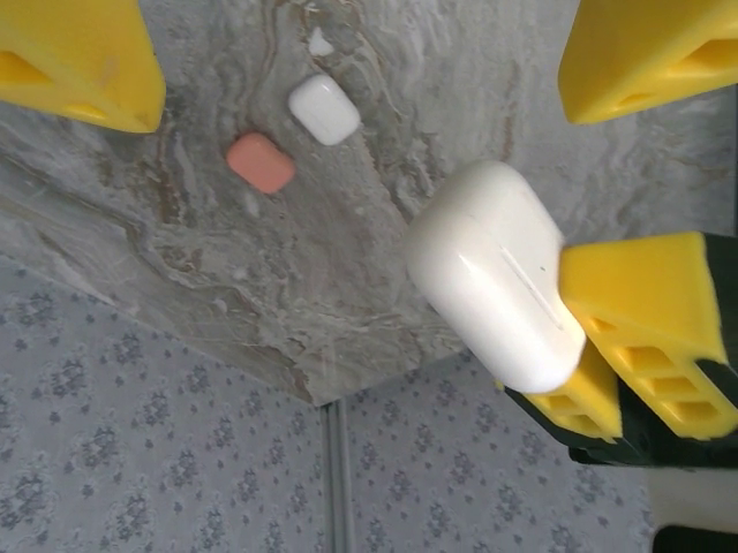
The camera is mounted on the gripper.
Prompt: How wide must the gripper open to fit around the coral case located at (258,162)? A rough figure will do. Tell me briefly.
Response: Just about 6cm.

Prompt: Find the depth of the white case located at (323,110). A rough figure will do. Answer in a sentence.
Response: It's 37cm away.

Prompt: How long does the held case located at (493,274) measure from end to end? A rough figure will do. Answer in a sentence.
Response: That's around 5cm.

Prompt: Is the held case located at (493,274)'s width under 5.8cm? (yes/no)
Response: Yes

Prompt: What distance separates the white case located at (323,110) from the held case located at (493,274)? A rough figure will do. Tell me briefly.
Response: Around 32cm, point to point.

